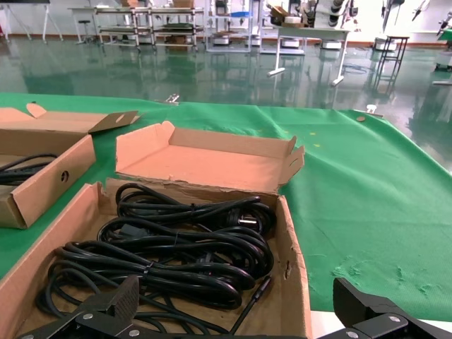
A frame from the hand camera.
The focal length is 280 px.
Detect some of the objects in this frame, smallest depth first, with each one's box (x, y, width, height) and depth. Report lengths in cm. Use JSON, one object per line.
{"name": "coiled black cable", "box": [55, 241, 200, 68], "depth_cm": 24.8}
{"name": "coiled black cable", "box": [35, 259, 235, 76], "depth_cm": 26.2}
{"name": "coiled black cable", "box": [97, 217, 177, 62], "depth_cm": 27.3}
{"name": "coiled black cable", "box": [116, 183, 160, 52], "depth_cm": 35.4}
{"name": "green tablecloth", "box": [0, 94, 452, 227], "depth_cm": 37.1}
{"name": "coiled black cable", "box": [0, 153, 57, 33], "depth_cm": 38.8}
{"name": "open cardboard box", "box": [0, 121, 312, 218], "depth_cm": 43.8}
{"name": "open cardboard box", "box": [0, 103, 138, 125], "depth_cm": 46.1}
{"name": "white folding table", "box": [268, 27, 82, 59], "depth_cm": 277.4}
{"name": "open cardboard box", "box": [270, 5, 20, 17], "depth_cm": 280.0}
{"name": "black stool", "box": [380, 35, 29, 34], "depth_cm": 382.4}
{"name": "metal shelf cart", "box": [204, 0, 49, 52], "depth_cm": 430.0}
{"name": "metal shelf cart", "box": [258, 0, 49, 55], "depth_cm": 432.9}
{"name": "metal shelf cart", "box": [150, 8, 56, 43], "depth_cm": 434.5}
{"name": "metal shelf cart", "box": [95, 7, 57, 45], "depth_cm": 466.4}
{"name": "black stool", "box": [76, 20, 15, 24], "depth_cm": 500.8}

